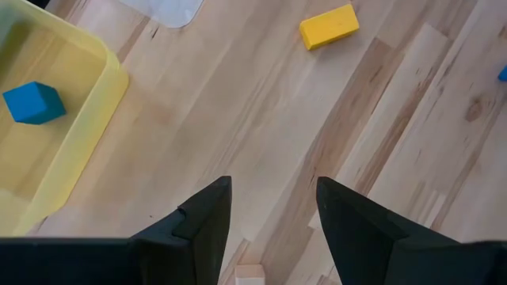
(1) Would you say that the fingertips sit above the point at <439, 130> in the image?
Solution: no
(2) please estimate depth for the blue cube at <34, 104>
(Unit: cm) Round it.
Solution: ~23 cm
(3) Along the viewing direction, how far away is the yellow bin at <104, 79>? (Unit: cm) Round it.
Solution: ~21 cm
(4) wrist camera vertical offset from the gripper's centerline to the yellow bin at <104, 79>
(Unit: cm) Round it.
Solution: up: 3 cm
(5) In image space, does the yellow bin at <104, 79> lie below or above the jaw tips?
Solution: above
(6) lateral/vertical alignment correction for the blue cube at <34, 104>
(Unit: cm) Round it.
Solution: left: 21 cm, then up: 1 cm
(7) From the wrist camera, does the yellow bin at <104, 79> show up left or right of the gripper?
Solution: left
